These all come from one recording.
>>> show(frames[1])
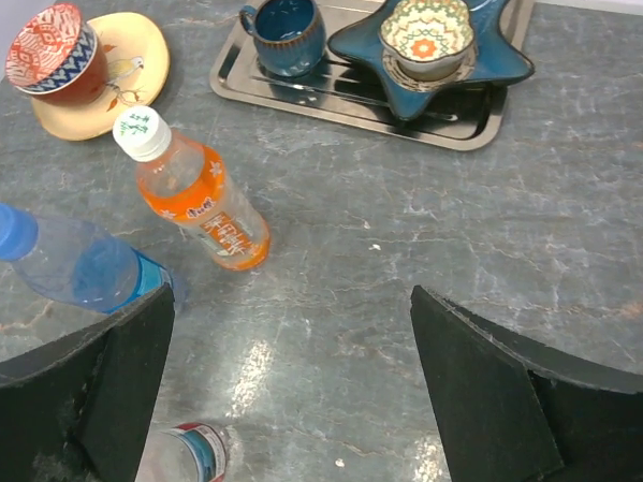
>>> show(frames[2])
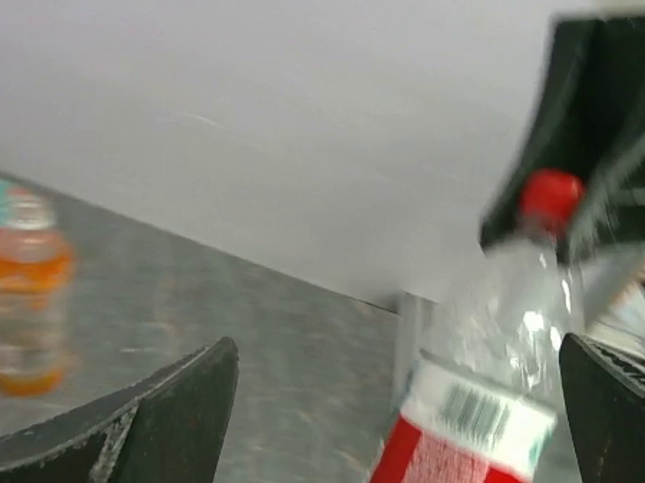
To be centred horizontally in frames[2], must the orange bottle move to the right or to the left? right
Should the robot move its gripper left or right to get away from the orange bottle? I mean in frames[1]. right
